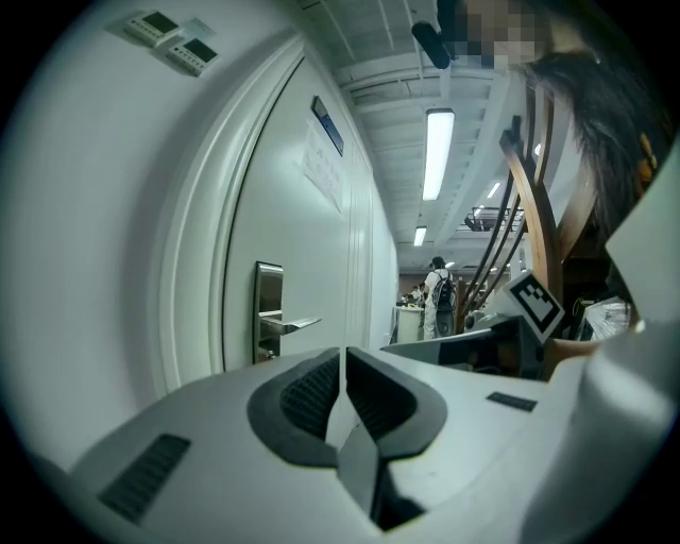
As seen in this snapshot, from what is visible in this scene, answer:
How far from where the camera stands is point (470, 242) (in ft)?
11.078

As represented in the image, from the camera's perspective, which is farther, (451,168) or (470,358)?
(451,168)

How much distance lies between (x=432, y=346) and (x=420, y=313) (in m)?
2.902

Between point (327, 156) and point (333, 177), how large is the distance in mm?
87

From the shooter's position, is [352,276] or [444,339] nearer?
[444,339]

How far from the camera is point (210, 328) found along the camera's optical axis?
20.2 centimetres

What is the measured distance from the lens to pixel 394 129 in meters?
1.151

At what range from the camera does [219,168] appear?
197 mm

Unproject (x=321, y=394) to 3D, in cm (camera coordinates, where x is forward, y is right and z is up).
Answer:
(8.3, -1.2, -7.5)

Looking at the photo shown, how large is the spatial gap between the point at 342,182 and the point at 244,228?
57.1 cm

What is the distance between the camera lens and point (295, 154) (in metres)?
0.380

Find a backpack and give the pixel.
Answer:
(438, 292)

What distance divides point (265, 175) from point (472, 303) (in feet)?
8.648

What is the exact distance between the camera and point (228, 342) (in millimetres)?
230

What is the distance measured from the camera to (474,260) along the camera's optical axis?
358.0cm

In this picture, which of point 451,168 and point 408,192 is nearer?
point 451,168

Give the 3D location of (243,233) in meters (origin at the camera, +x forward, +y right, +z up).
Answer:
(0.264, -0.179, 0.071)

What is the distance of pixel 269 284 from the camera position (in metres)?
0.309
